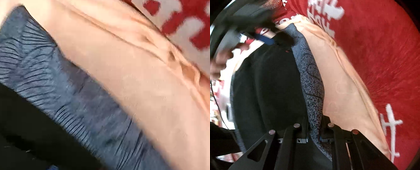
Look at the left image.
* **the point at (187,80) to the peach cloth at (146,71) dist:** 4.7 centimeters
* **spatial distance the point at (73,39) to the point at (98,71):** 4.2 centimeters
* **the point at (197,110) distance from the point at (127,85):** 8.5 centimeters
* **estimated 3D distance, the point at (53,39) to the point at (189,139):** 17.5 centimeters
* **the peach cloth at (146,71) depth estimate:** 19.3 centimeters
